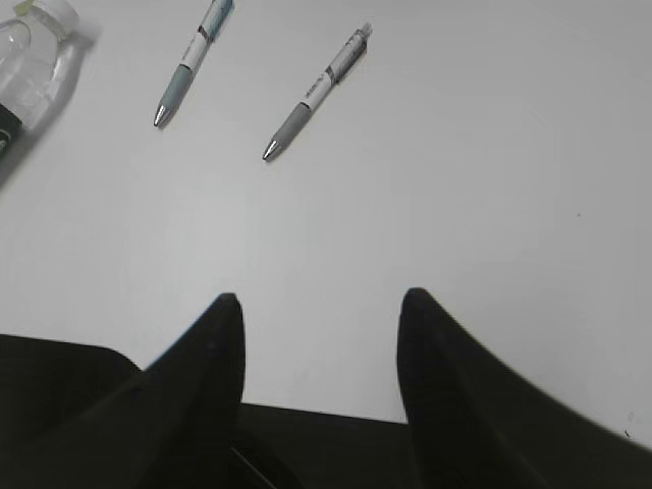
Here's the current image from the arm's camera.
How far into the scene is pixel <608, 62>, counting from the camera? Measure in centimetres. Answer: about 41.4cm
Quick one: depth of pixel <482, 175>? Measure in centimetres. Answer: about 38.3cm
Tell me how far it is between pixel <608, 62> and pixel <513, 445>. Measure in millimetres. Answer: about 438mm
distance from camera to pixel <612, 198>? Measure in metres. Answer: about 0.377m
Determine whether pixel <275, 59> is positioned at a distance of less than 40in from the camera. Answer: yes
